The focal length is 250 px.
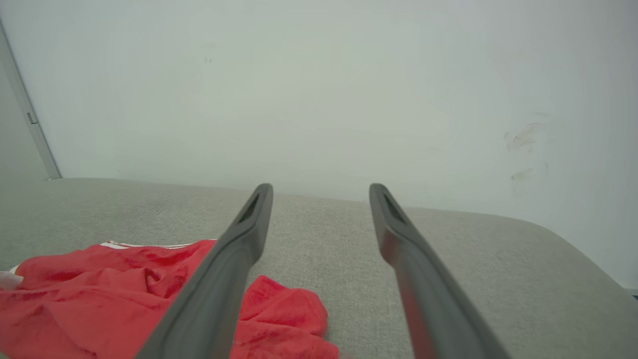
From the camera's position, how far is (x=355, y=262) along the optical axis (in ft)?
0.98

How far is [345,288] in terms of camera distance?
0.861ft

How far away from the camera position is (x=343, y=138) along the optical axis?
1.957ft

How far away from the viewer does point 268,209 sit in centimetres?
9.9

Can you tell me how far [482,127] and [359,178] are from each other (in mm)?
300

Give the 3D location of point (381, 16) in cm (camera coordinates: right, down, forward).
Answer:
(12.8, -32.5, 48.6)

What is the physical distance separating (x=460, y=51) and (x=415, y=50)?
0.09m

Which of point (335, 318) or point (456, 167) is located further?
point (456, 167)

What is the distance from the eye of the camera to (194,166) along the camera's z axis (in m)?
0.70

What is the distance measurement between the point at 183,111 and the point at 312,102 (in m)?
0.35

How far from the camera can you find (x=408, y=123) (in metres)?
0.56

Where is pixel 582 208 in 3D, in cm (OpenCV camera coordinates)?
(65.7, 8.0, 56.6)

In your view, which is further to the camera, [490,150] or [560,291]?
[490,150]

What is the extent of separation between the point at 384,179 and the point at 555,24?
45.7cm

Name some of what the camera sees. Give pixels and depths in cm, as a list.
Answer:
- red cloth [99, 293]: 17.7 cm

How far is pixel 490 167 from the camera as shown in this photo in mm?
566

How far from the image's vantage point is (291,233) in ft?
1.15

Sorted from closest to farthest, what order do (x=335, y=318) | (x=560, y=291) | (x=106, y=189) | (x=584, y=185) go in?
(x=335, y=318)
(x=560, y=291)
(x=106, y=189)
(x=584, y=185)
